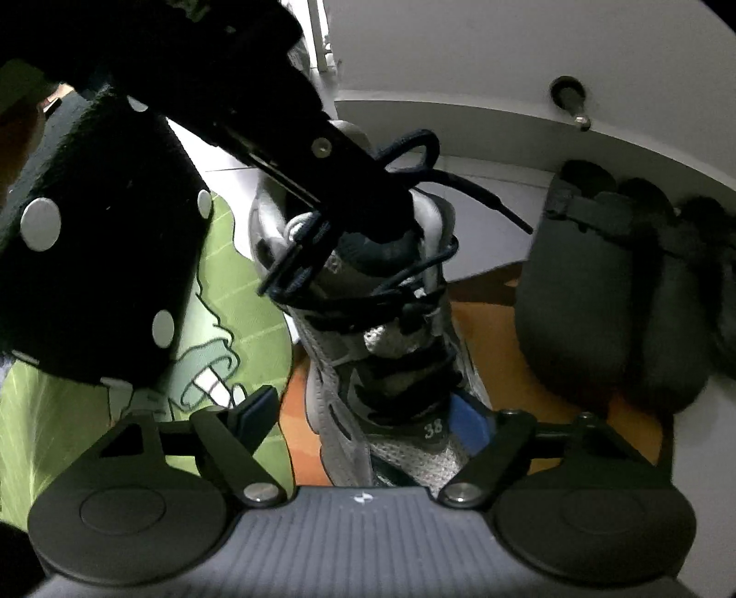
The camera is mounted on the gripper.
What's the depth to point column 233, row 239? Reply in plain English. I'd estimate 37.0 cm.
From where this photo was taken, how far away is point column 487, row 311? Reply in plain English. Maybe 29.8 cm.
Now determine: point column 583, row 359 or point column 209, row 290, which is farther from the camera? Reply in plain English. That would be point column 209, row 290.
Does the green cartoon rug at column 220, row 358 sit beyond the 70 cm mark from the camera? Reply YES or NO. NO
